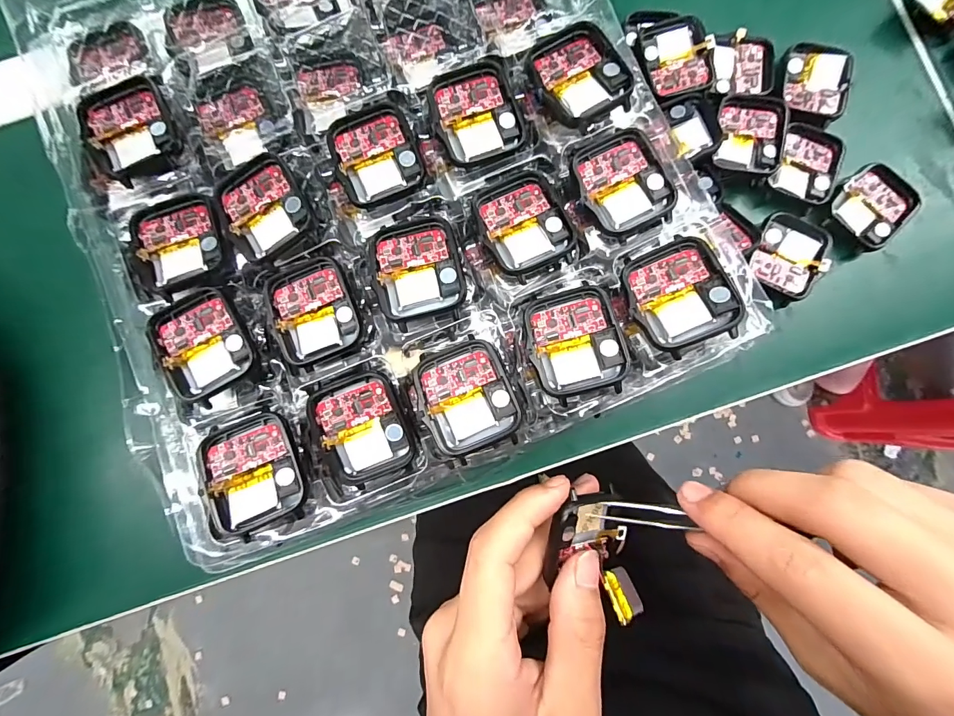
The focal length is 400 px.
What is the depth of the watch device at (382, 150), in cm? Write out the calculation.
Edge pixels: (357, 113), (392, 201)
True span ≈ 4.4 cm
Span in pixels = √((392 - 357)² + (201 - 113)²) = 95 px
Depth = focal length · true span / span in pixels = 400 · 4.4 / 95 = 18.5 cm
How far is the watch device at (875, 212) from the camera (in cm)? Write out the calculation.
Edge pixels: (900, 176), (846, 231)
True span ≈ 4.3 cm
Span in pixels = √((900 - 846)² + (231 - 176)²) = 77 px
Depth = focal length · true span / span in pixels = 400 · 4.3 / 77 = 22.3 cm
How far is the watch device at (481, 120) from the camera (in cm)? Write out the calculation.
Edge pixels: (457, 69), (493, 161)
True span ≈ 4.5 cm
Span in pixels = √((493 - 457)² + (161 - 69)²) = 99 px
Depth = focal length · true span / span in pixels = 400 · 4.5 / 99 = 18.2 cm
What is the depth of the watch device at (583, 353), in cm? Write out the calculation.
Edge pixels: (560, 292), (588, 392)
True span ≈ 4.3 cm
Span in pixels = √((588 - 560)² + (392 - 292)²) = 104 px
Depth = focal length · true span / span in pixels = 400 · 4.3 / 104 = 16.5 cm
